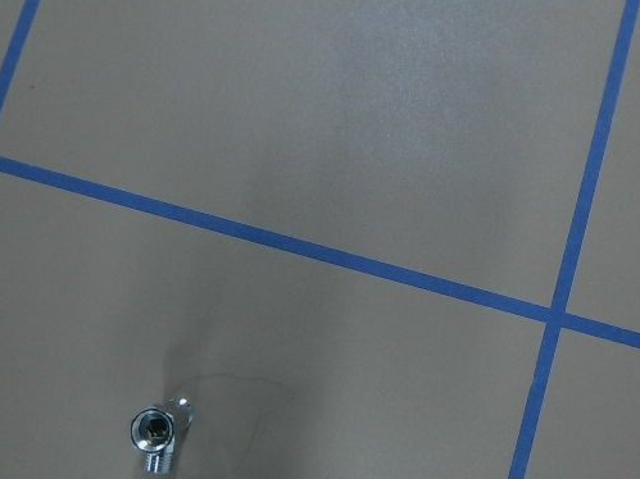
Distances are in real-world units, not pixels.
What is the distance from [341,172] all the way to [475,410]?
18.0cm

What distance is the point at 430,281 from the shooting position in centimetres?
39.1

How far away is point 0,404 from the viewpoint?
383 mm

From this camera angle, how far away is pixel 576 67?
411 millimetres

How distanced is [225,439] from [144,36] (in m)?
0.280

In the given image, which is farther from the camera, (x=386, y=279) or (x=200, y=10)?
(x=200, y=10)

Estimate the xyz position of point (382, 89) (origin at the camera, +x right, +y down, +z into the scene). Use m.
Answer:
(0.043, -0.103, 0.410)

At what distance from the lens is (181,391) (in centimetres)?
38.3

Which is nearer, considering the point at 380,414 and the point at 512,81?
the point at 380,414

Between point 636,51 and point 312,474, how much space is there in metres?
0.362

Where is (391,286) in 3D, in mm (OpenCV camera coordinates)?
(48, 31, 391)

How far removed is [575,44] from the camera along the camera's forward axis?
1.355ft

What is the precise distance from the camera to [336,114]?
0.408 m

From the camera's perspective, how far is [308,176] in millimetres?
402

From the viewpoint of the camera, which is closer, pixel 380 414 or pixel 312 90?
pixel 380 414

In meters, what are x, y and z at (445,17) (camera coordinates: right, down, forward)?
(0.087, -0.155, 0.416)

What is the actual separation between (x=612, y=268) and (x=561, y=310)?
0.045 m

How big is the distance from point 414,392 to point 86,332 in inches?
8.62

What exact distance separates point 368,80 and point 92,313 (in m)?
0.243

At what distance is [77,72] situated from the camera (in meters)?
0.413

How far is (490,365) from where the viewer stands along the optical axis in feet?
1.258
